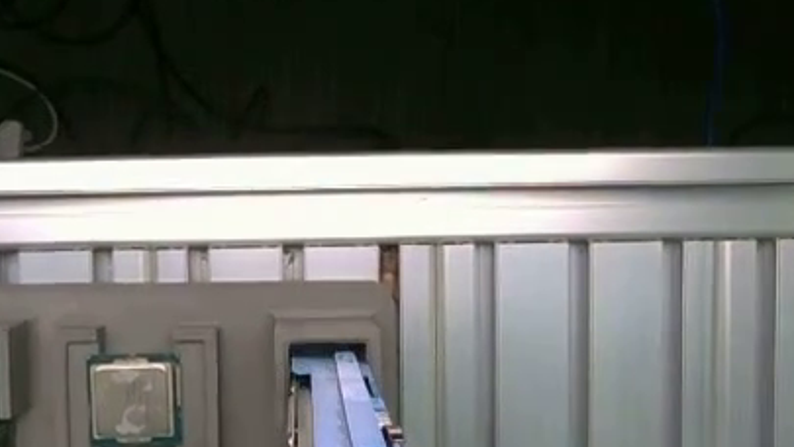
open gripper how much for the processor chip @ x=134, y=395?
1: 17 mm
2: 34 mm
2
